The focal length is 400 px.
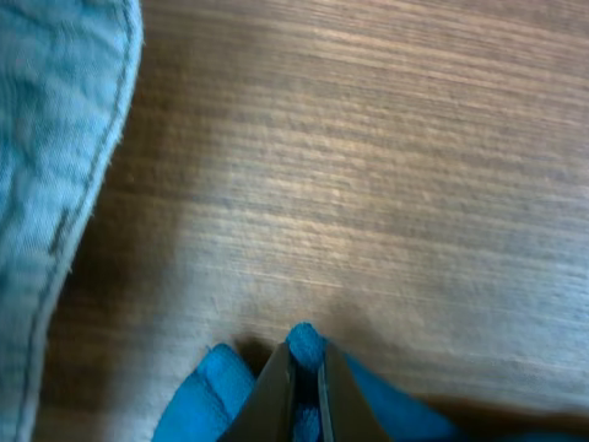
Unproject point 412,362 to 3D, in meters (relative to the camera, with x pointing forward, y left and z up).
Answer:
(0.125, -0.038, -0.045)

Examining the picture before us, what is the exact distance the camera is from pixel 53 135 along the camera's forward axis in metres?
0.095

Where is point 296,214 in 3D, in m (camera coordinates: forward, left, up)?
(0.125, -0.001, 0.002)

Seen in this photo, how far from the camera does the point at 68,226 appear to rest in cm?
9.8

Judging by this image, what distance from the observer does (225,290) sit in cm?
12.5

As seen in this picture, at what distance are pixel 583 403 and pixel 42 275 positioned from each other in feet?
0.536

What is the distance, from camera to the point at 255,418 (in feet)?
0.200

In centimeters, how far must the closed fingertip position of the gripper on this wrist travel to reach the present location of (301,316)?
3.0

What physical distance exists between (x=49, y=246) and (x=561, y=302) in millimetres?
149

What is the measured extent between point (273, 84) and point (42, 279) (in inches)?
3.26

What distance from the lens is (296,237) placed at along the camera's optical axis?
125 mm

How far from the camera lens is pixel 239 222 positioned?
125mm

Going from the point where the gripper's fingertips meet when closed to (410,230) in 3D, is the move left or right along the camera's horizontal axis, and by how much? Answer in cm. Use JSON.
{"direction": "right", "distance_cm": 3.4}

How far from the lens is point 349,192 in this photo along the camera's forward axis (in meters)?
0.125

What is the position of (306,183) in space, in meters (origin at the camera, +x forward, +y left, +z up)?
(0.125, -0.004, 0.012)

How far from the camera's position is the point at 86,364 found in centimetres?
12.5

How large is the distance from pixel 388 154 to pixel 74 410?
0.415ft

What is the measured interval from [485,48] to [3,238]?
5.71 inches

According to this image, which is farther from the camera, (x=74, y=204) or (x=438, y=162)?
(x=438, y=162)

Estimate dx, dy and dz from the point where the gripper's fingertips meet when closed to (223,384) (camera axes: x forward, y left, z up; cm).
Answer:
(1.8, 2.3, -1.3)

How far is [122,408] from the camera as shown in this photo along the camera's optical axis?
12.5 cm

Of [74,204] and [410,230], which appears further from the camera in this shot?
[410,230]

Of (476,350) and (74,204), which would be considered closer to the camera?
(74,204)

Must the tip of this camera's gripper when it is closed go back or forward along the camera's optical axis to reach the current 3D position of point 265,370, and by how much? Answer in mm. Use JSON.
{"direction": "back", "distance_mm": 18}

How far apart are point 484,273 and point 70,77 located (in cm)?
12.8
